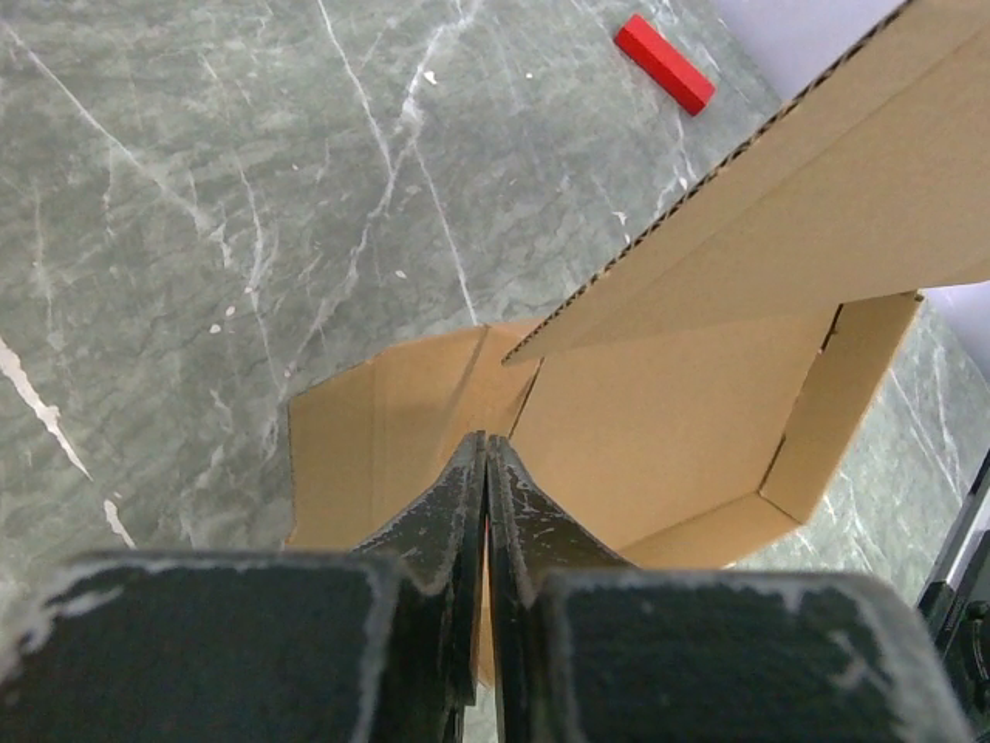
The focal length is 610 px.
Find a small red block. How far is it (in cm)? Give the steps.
Pixel: (638, 37)
Edges: (624, 27), (706, 103)
Span in the image = √((706 - 624)² + (103 - 27)²) = 112 px
True span ≈ 8.4 cm
Distance from the camera = focal length × true span / span in the image = 610 × 8.4 / 112 = 45.8 cm
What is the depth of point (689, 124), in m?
0.47
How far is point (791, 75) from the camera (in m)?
0.55
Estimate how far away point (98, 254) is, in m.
0.25
